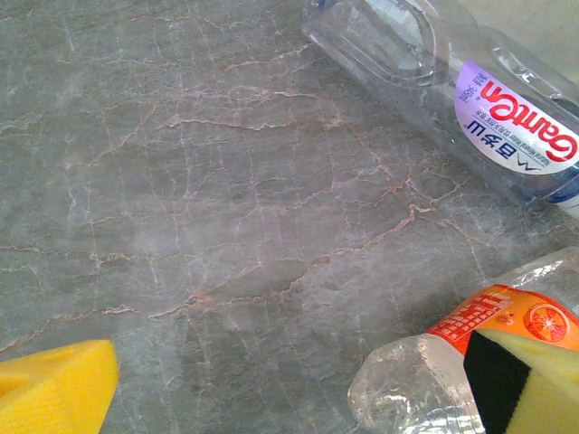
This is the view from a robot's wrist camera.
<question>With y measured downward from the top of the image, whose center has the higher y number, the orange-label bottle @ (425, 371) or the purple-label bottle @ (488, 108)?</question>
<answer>the orange-label bottle</answer>
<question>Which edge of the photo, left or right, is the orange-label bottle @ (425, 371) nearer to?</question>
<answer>right</answer>
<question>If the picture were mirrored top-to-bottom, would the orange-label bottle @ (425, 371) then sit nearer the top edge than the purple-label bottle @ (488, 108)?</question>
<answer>yes</answer>
